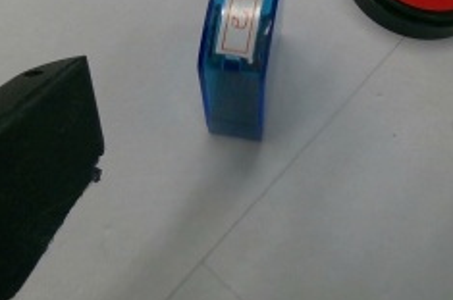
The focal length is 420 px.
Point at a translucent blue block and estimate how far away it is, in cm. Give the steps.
Location: (239, 33)
Edge pixels: (204, 33), (271, 42)
Size in the image = sqrt((271 - 204)^2 + (42 - 33)^2) = 68 px
Actual size ≈ 1.8 cm
Distance = focal length * actual size / size in the image = 420 * 1.8 / 68 = 11.1 cm
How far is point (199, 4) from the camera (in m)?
0.186
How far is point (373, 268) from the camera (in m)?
0.148
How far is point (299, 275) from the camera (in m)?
0.145
